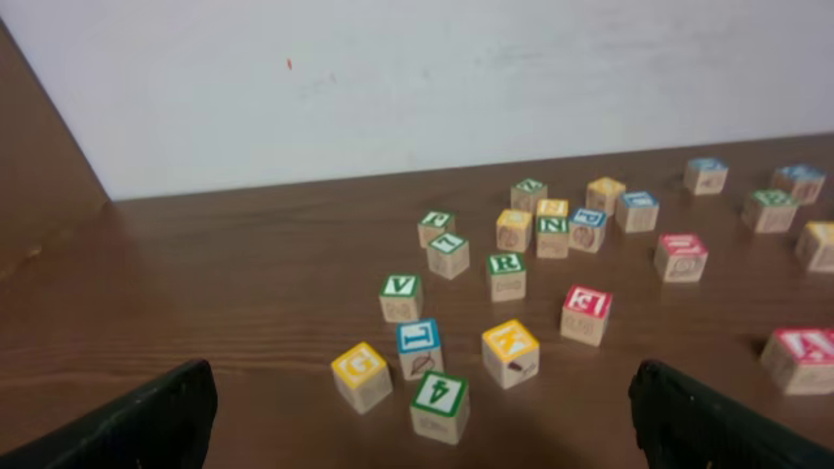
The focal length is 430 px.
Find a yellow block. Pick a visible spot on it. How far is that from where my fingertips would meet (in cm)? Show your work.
Where the fingertips would meet: at (415, 384), depth ~ 9.5 cm
Yellow block: at (360, 362), depth ~ 29.8 cm
Forward = object depth - fingertip depth = 29.8 - 9.5 = 20.3 cm
Right of the fingertips ~ -4.1 cm
Down from the fingertips ~ 5.6 cm
Total distance = sqrt(forward**2 + right**2 + down**2) = sqrt(20.3**2 + (-4.1)**2 + 5.6**2) = 21.5 cm
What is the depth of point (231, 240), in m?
0.521
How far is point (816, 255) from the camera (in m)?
0.352
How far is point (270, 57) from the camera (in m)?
0.546
